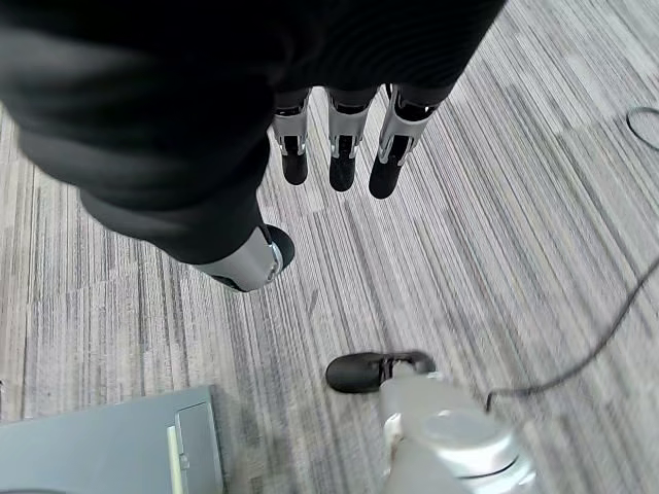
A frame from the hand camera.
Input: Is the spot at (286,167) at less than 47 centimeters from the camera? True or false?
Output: true
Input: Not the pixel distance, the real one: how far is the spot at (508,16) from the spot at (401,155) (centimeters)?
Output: 86.8 centimeters
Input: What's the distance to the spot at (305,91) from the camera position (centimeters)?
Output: 13.4 centimeters
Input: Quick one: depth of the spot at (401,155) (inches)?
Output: 6.3 inches
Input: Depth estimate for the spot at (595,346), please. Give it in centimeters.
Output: 52.8 centimeters
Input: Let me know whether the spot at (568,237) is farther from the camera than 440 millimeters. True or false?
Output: true
